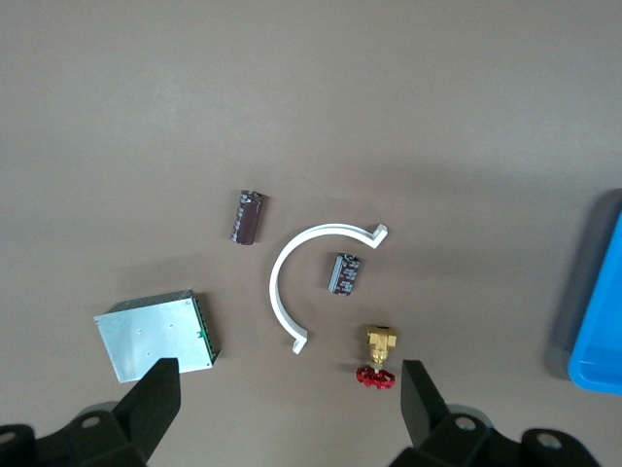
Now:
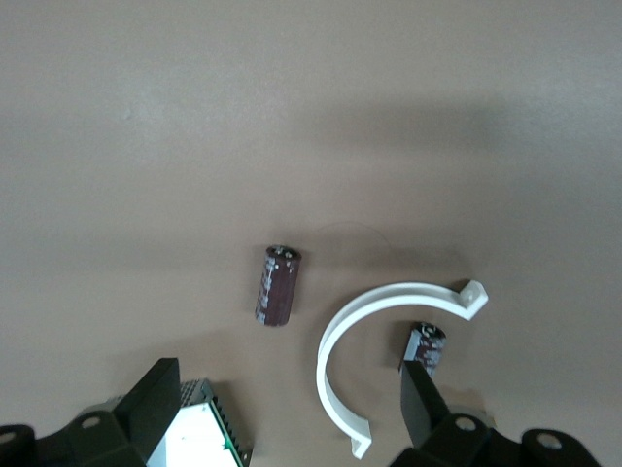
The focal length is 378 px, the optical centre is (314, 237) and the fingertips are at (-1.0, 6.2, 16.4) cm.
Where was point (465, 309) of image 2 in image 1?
[372, 240]
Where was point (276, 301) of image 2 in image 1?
[245, 227]
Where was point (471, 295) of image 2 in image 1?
[378, 232]
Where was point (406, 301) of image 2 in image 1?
[334, 232]
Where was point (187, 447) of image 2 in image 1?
[173, 332]
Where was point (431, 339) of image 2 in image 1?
[350, 261]
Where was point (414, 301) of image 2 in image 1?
[340, 232]
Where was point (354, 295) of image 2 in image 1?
[300, 230]
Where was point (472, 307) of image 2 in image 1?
[377, 239]
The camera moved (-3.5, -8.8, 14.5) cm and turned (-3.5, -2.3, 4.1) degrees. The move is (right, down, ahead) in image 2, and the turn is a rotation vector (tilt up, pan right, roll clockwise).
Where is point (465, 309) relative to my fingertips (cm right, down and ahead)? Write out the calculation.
In image 1: (372, 240)
Lens distortion: small
Without the rotation = (372, 240) rotated by (3.5, 2.3, -4.1) degrees = (387, 212)
Shift in y = 212 − 309 = -97 px
Pixels from centre = 212 − 237 = -25 px
Depth = (focal length × move down − pixels from centre × move ahead) / shift = (378 × (-8.8) − (-25) × 14.5) / (-97) = (-3326.4 − (-362.5)) / (-97) = -2963.9 / (-97) = 30.6 cm
Right of the camera = (x − centre x) × depth / focal length = (465 − 314) × 30.6 / 378 = 12.2 cm
Down from the camera = (y − centre y) × depth / focal length = (309 − 237) × 30.6 / 378 = 5.8 cm
Offset = (right, down, depth) − fingertips = (12.2, 5.8, 30.6) − (-1.0, 6.2, 16.4) = (13.2, -0.4, 14.2) cm
Between the fingers? no
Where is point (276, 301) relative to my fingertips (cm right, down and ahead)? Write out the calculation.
In image 1: (245, 227)
Lens distortion: small
Without the rotation = (245, 227) rotated by (3.5, 2.3, -4.1) degrees = (259, 208)
Shift in y = 208 − 301 = -93 px
Pixels from centre = 208 − 237 = -29 px
Depth = (focal length × move down − pixels from centre × move ahead) / shift = (378 × (-8.8) − (-29) × 14.5) / (-93) = (-3326.4 − (-420.5)) / (-93) = -2905.9 / (-93) = 31.2 cm
Right of the camera = (x − centre x) × depth / focal length = (276 − 314) × 31.2 / 378 = -3.1 cm
Down from the camera = (y − centre y) × depth / focal length = (301 − 237) × 31.2 / 378 = 5.3 cm
Offset = (right, down, depth) − fingertips = (-3.1, 5.3, 31.2) − (-1.0, 6.2, 16.4) = (-2.1, -0.9, 14.8) cm
Between the fingers? no
